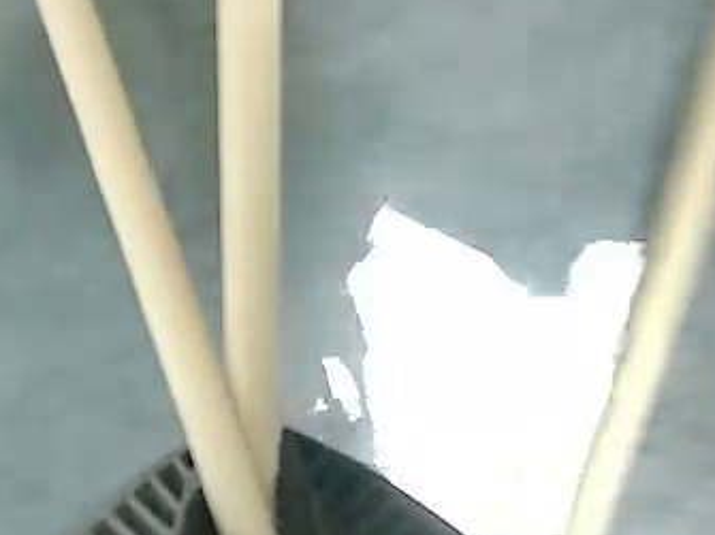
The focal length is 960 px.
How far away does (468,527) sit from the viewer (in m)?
0.174

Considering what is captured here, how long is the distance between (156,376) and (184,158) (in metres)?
0.038

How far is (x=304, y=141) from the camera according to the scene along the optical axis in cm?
14.8

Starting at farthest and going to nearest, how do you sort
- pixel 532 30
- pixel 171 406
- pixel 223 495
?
1. pixel 171 406
2. pixel 532 30
3. pixel 223 495

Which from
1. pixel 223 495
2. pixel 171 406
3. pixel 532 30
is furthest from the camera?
pixel 171 406

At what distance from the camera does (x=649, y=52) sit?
14.5 centimetres

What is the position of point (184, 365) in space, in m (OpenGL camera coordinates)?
(-0.021, -0.012, -0.116)

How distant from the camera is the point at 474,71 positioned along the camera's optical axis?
14.5cm

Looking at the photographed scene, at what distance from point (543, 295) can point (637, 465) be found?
0.037 metres

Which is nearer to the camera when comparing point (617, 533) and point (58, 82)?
point (58, 82)

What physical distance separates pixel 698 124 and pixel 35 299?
0.354 ft

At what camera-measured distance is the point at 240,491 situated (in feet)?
0.382

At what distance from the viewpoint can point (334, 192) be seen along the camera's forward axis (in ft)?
0.496

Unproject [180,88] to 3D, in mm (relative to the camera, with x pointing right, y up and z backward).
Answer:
(-27, 27, -145)

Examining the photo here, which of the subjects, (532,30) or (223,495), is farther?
(532,30)

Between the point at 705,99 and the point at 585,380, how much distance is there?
49 mm

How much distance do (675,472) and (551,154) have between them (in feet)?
0.206

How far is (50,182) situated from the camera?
14.9 cm

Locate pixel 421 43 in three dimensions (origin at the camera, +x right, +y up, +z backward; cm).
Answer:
(0.9, 3.3, -14.4)

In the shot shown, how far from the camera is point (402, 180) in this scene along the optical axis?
15.1 centimetres

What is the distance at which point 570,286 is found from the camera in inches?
6.22

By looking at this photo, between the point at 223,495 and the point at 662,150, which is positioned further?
the point at 662,150

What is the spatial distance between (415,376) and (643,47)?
0.205 ft
